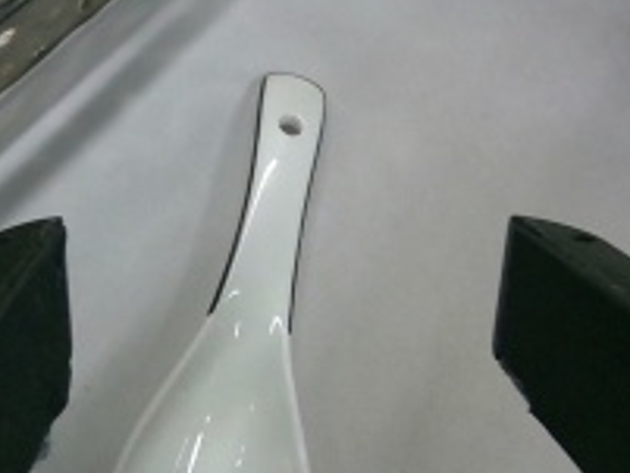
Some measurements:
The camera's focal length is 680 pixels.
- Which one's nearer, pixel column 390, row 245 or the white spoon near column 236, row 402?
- The white spoon near column 236, row 402.
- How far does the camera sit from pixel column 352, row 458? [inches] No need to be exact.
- Approximately 6 inches.
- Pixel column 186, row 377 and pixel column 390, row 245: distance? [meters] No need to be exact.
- Approximately 0.06 meters.
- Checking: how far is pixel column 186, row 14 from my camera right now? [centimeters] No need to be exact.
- Approximately 18 centimeters.
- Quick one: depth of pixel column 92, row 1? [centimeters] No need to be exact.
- Approximately 16 centimeters.
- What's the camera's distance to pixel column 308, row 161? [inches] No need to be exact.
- Approximately 7 inches.
